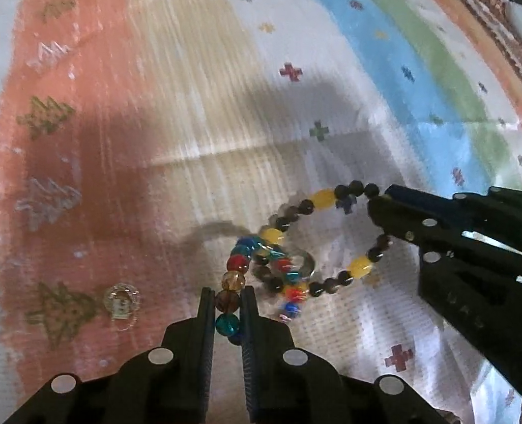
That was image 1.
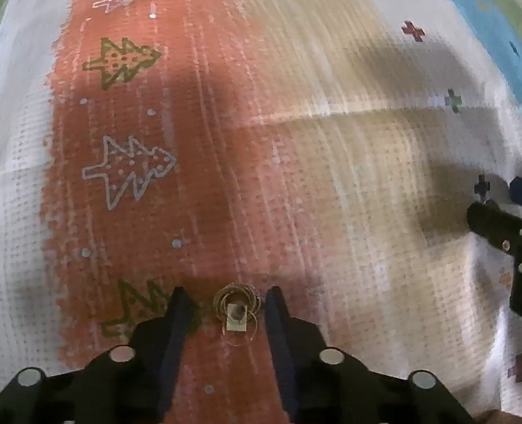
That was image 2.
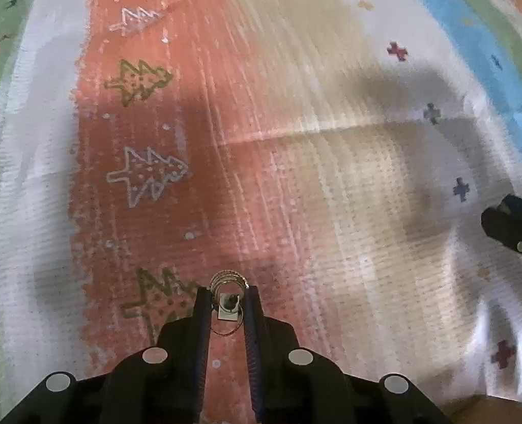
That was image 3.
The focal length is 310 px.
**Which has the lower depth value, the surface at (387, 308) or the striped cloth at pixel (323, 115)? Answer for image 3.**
surface at (387, 308)

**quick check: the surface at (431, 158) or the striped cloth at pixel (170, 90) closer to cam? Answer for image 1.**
striped cloth at pixel (170, 90)

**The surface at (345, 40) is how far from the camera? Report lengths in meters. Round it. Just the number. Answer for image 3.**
0.20

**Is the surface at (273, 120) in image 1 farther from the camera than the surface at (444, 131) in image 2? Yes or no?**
yes

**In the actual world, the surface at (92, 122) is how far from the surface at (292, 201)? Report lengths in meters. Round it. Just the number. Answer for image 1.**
0.14

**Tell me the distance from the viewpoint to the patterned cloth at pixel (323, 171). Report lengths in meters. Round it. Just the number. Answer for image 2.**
0.14

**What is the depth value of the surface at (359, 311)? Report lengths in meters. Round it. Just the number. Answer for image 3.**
0.15

